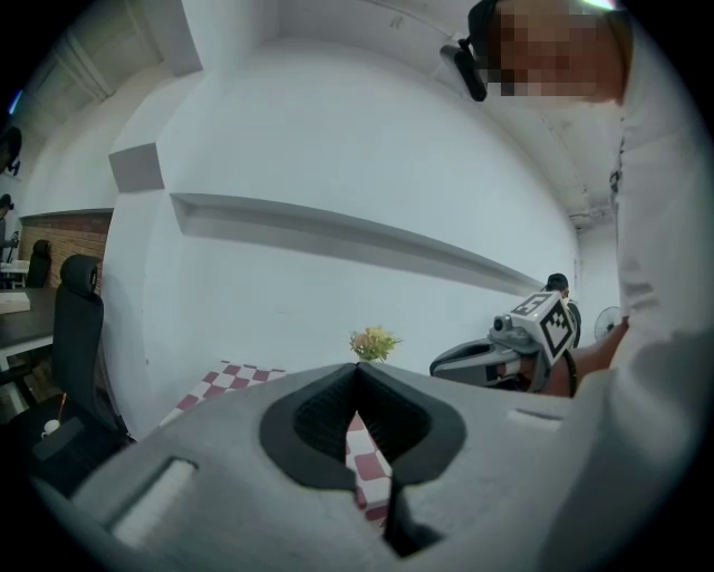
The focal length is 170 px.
(1) Tell me the distance between the camera and point (218, 177).
A) 124.2 centimeters
B) 78.5 centimeters
C) 49.6 centimeters
Solution: C) 49.6 centimeters
(2) distance point (453, 251) and point (343, 311)
A) 150.9 centimeters
B) 69.7 centimeters
Solution: B) 69.7 centimeters
(3) please estimate depth for point (444, 203)
A) 456.8 centimeters
B) 252.7 centimeters
C) 139.7 centimeters
D) 77.3 centimeters
Solution: D) 77.3 centimeters
(4) Say whether point (499, 178) is located less than 230 centimeters from the camera that shot this.
A) Yes
B) No
Solution: A) Yes
(5) Which lies at a shorter distance from the camera: point (289, 394) or point (343, 311)?
A) point (289, 394)
B) point (343, 311)
Solution: A) point (289, 394)
(6) depth of point (293, 307)
A) 52.8 centimeters
B) 104.4 centimeters
C) 146.9 centimeters
D) 74.2 centimeters
Solution: D) 74.2 centimeters
(7) Depth of point (453, 251) from the viewer?
A) 169.9 centimeters
B) 328.3 centimeters
C) 87.9 centimeters
D) 45.5 centimeters
Solution: C) 87.9 centimeters
